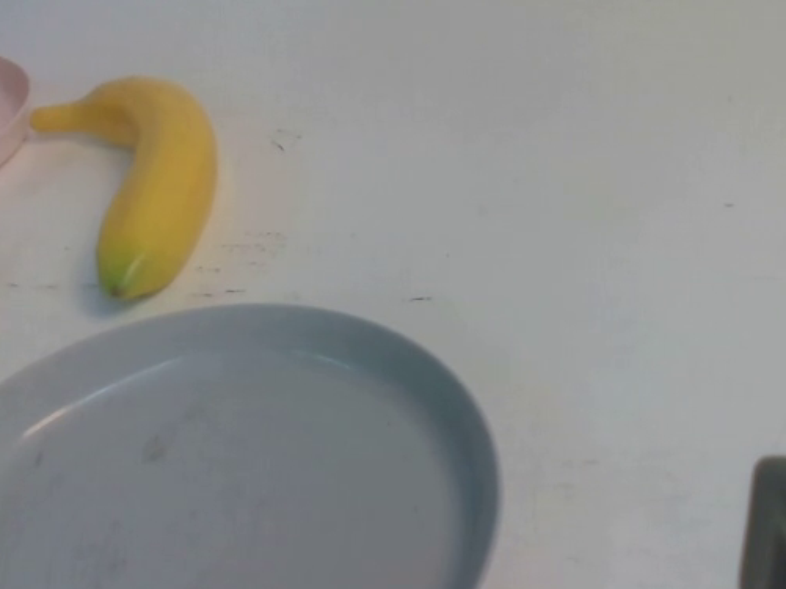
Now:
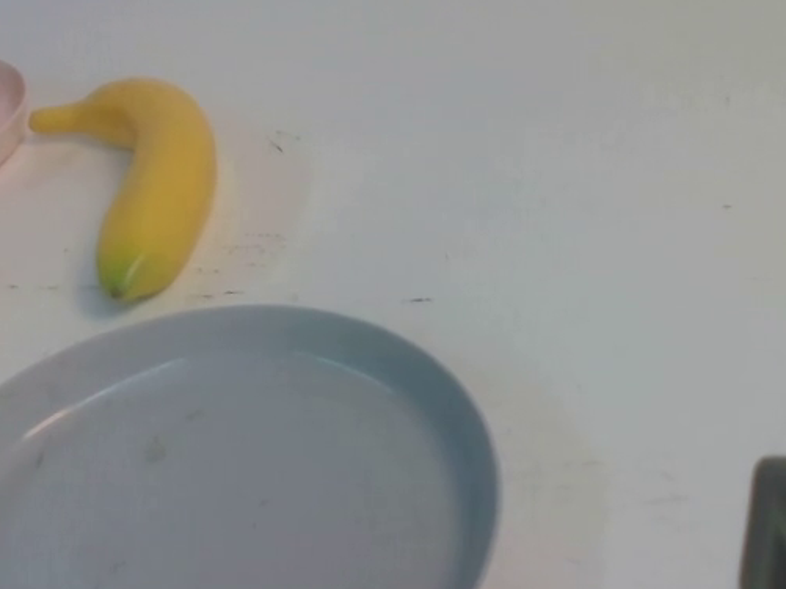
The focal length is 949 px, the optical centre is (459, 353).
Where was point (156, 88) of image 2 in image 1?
[156, 87]
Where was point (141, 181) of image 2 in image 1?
[142, 179]
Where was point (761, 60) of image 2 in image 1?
[764, 57]
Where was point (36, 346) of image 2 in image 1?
[36, 345]
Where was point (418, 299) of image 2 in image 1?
[418, 297]
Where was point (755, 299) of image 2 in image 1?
[757, 297]
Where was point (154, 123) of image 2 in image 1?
[155, 121]
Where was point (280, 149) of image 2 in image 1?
[280, 148]
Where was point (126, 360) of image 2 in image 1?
[126, 359]
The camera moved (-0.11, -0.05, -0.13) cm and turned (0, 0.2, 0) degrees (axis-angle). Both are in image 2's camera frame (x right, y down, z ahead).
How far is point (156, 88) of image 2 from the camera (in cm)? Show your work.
Same point in image 1: (156, 87)
Lens distortion: small
With the camera's turn undone = (156, 87) rotated by (0, -0.2, 0) degrees = (152, 87)
Shift in x = 152 − 156 = -4 px, too small to triangulate
Estimated depth ≈ 44.3 cm
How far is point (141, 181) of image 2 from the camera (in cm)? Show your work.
Same point in image 1: (142, 179)
Lens distortion: small
With the camera's turn undone = (142, 179) rotated by (0, -0.2, 0) degrees = (138, 179)
Shift in x = 138 − 141 = -3 px, too small to triangulate
Estimated depth ≈ 37.8 cm
